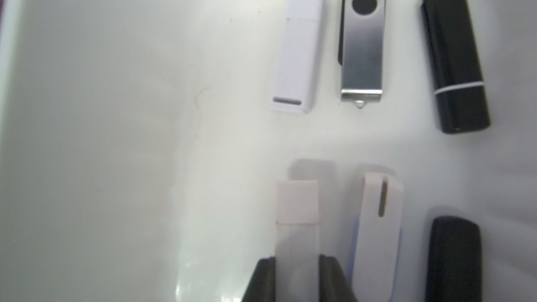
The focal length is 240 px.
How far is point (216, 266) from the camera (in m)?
0.117
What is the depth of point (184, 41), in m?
0.123
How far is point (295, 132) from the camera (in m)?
0.117
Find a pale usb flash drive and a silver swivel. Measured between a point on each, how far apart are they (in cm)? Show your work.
Pale usb flash drive: at (299, 217), depth ≈ 9.0 cm
Silver swivel: at (362, 39), depth ≈ 10.7 cm
Offset across the image ≈ 7.4 cm
Depth offset = 10.7 - 9.0 = 1.7 cm
Straight-line distance = sqrt(offset across the image^2 + depth offset^2) = sqrt(7.4^2 + 1.7^2) = 7.6 cm
